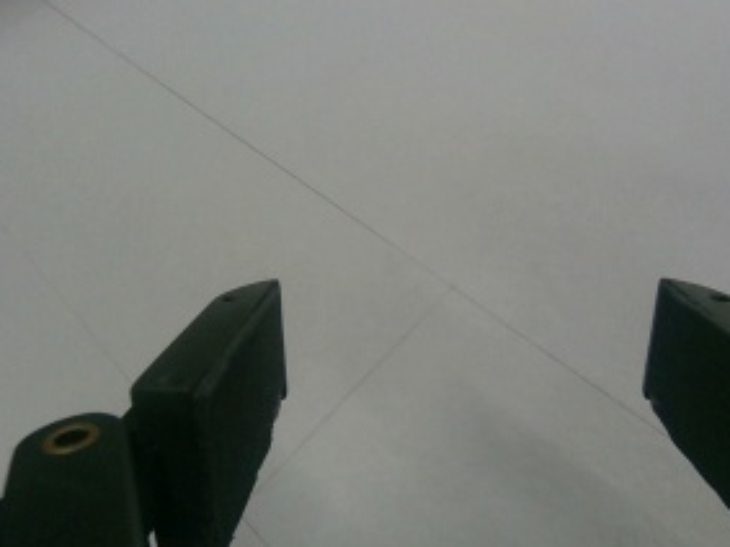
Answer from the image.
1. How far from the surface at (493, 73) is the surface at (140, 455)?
20.9cm
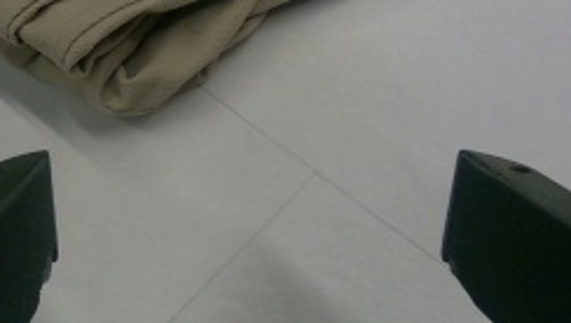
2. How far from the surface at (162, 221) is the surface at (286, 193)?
4.0cm
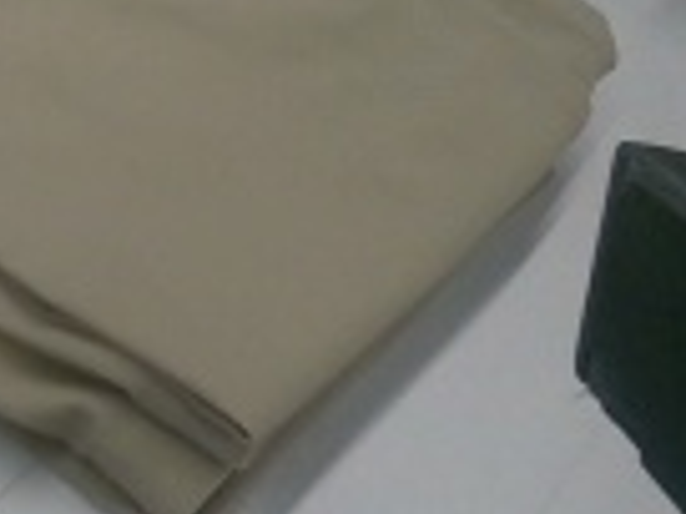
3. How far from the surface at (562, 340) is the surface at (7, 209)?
14.2cm
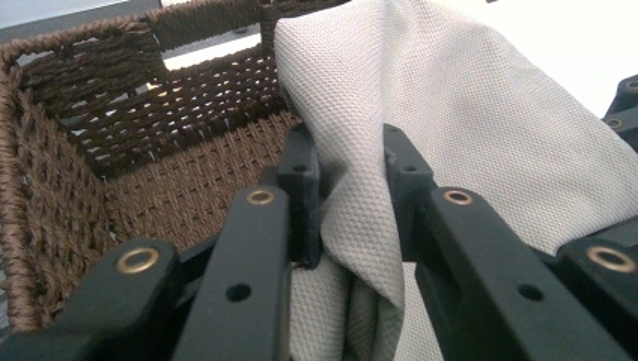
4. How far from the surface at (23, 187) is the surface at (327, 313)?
16.4cm
